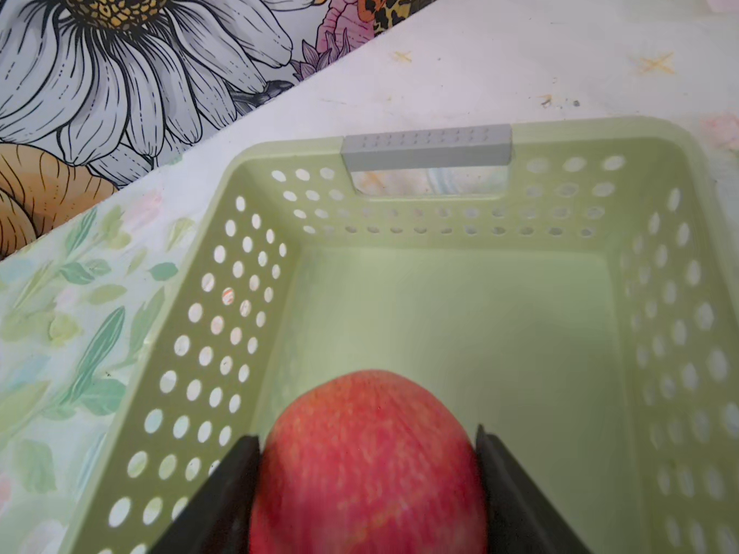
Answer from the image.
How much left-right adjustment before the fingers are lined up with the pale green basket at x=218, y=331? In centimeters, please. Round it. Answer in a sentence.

Relative to the jaws, the side-to-side position of the pale green basket at x=218, y=331 is 8 centimeters to the left.

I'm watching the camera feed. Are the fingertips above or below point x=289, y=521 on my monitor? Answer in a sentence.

In the frame, the fingertips are above point x=289, y=521.

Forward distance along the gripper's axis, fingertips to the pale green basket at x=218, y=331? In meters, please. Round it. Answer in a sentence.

In the pointing direction, the distance still to close between the jaws and the pale green basket at x=218, y=331 is 0.09 meters.

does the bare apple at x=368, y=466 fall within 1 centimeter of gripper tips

no

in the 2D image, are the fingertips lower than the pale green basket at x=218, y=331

Yes.

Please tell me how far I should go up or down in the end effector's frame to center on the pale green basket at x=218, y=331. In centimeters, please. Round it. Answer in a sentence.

The up/down offset of the pale green basket at x=218, y=331 from the tool axis, in the gripper's own frame, is 4 centimeters down.

